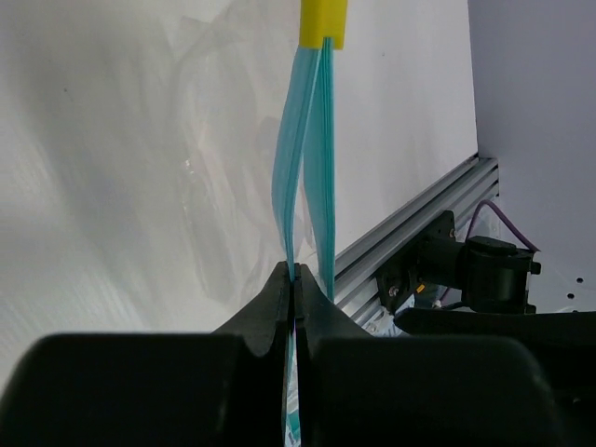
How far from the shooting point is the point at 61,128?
0.702ft

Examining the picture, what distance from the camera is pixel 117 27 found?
22.8 centimetres

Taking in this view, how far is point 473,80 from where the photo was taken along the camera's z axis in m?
0.594

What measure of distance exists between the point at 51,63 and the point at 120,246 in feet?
0.380

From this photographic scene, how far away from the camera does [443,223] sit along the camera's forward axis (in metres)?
0.546

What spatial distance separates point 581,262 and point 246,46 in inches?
27.45

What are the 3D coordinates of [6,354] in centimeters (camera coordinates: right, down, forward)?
(-17.0, 7.4, 20.9)

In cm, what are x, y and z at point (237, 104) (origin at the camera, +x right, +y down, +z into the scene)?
(-5.0, -9.9, 29.3)

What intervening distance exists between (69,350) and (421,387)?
3.1cm

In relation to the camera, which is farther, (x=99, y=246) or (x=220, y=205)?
(x=220, y=205)

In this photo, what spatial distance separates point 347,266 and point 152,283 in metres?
0.226

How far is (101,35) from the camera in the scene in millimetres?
222

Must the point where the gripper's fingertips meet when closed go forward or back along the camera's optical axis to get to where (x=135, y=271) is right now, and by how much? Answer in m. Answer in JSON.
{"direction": "forward", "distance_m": 0.104}

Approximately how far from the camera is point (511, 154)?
659 mm

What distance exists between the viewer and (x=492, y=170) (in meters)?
0.676

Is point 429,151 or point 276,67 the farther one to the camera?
point 429,151

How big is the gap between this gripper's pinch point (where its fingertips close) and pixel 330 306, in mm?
52

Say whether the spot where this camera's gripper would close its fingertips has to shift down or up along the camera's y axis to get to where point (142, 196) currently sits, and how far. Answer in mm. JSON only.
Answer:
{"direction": "up", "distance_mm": 40}

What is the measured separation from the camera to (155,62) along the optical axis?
246 millimetres

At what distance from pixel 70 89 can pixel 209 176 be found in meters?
0.106

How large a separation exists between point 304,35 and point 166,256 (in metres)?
0.206

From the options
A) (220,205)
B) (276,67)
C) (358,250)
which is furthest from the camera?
(358,250)

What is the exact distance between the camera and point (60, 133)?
214 millimetres

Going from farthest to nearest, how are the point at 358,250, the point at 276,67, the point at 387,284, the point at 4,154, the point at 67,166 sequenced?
the point at 387,284, the point at 358,250, the point at 276,67, the point at 67,166, the point at 4,154

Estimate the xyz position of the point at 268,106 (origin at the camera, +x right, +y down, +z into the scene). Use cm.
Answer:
(-2.7, -10.4, 31.4)

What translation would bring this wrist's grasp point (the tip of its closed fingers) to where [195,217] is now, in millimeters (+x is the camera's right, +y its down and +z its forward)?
(-78, -27, 130)

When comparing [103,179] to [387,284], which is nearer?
[103,179]
